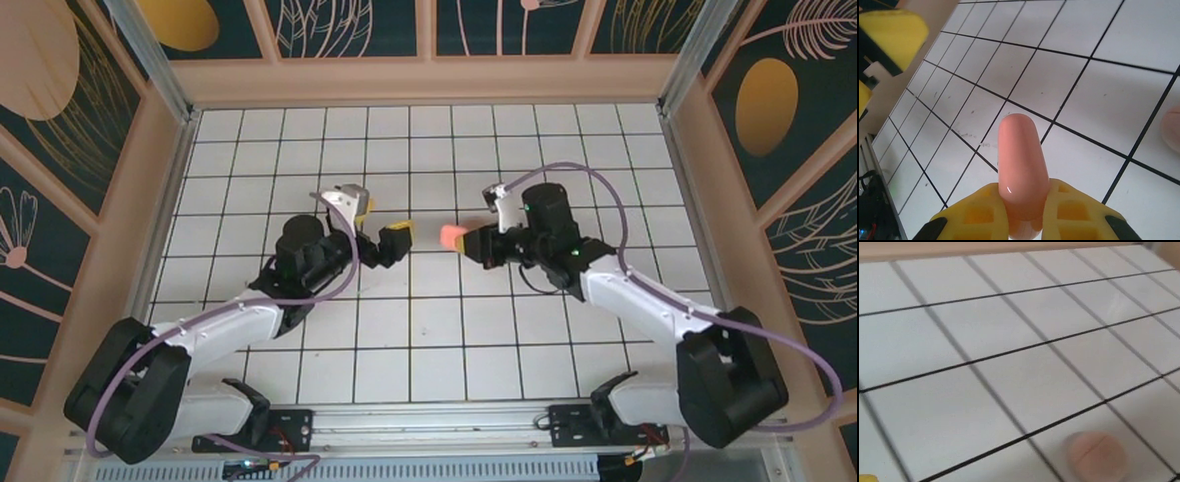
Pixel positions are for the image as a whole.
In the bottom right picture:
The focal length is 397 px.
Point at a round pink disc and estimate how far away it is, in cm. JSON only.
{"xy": [1097, 458], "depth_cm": 32.7}
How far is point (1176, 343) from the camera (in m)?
0.541
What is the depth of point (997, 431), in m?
0.335
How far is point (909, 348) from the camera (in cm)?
37.9
